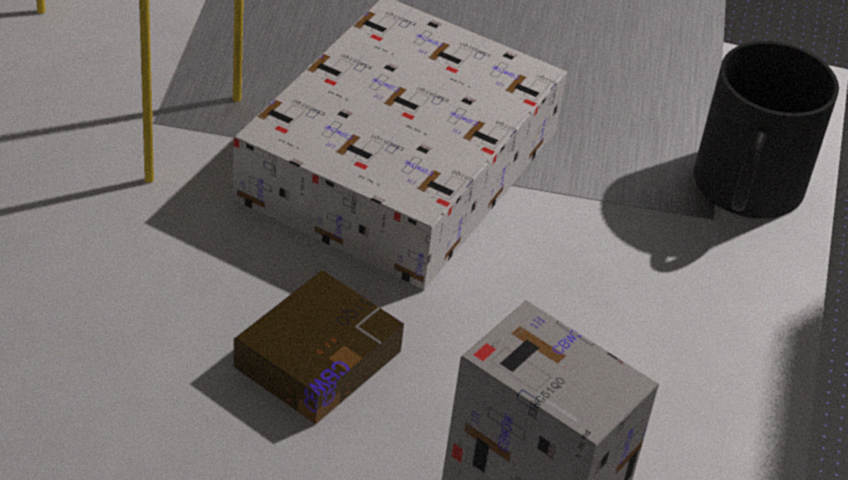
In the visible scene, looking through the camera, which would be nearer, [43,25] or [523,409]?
[523,409]

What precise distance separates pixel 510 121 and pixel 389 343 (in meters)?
0.21

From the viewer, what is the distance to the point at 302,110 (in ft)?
4.13

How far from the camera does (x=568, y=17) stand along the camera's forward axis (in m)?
1.47

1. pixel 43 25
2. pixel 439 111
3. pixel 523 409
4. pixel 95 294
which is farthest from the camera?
pixel 43 25

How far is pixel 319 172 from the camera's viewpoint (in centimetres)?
121.1

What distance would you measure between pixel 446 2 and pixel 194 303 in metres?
0.41

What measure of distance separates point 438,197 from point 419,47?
16.9 centimetres

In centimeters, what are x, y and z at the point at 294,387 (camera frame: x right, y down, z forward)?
(-8.4, 9.6, 112.0)

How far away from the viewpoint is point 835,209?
2581 mm

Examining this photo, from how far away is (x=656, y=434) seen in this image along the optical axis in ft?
3.77

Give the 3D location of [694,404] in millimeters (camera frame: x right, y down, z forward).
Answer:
(183, 111, 1170)

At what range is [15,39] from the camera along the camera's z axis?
1387 mm

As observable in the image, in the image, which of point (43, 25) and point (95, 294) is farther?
point (43, 25)

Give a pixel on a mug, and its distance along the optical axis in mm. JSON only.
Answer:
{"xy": [758, 141], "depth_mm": 1238}

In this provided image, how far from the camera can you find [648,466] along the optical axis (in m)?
1.13

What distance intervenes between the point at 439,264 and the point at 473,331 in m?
0.06

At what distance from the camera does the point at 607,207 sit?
130.6 centimetres
